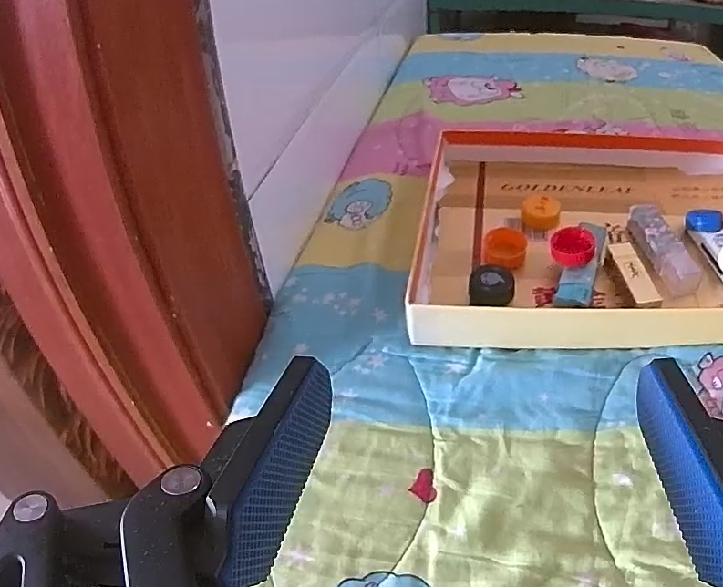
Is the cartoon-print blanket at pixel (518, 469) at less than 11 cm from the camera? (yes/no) No.
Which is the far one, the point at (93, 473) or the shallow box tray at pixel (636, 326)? The point at (93, 473).
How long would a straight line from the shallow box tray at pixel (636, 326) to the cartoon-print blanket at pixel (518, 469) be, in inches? 4.3 in.
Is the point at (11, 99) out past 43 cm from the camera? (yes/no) No.
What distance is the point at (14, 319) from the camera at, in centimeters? 35.4 cm.
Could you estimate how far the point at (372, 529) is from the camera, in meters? 0.251 m.
